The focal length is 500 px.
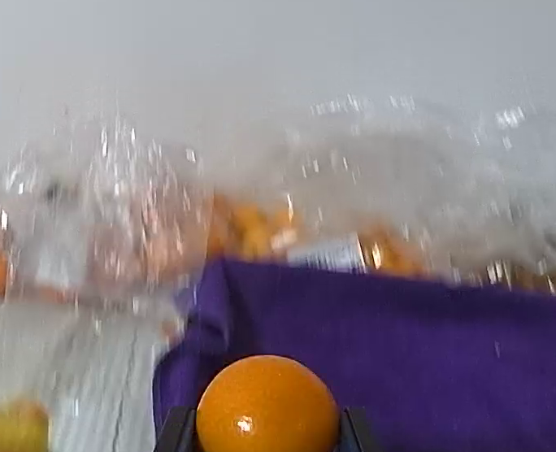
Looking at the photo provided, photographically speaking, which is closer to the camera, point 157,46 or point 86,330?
point 86,330

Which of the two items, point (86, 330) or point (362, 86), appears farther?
point (362, 86)

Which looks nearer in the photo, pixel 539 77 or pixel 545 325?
pixel 545 325

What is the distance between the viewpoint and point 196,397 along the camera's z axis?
25.2 centimetres

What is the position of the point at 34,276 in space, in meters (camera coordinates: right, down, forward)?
(-0.172, 0.032, 0.323)

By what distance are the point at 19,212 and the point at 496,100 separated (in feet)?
1.328

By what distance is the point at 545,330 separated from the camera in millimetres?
357

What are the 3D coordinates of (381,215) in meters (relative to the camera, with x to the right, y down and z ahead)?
(0.081, -0.009, 0.390)

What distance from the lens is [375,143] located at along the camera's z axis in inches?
15.64

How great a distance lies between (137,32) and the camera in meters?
0.388

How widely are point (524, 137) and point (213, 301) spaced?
27.7 centimetres

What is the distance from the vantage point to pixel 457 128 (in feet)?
1.261

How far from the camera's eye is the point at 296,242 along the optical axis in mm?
373

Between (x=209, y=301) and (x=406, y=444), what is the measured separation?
0.150 meters

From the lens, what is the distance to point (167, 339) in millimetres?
329

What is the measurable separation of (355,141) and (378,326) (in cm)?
14.8

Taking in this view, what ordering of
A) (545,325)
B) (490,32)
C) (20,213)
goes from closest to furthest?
(20,213) < (545,325) < (490,32)

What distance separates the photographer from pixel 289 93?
0.416m

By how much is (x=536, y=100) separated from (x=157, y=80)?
0.345m

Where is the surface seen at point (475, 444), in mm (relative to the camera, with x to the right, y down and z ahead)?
(125, 132, 272)

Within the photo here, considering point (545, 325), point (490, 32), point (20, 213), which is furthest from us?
point (490, 32)

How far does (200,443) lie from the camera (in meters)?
0.105

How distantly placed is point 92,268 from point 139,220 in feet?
0.154
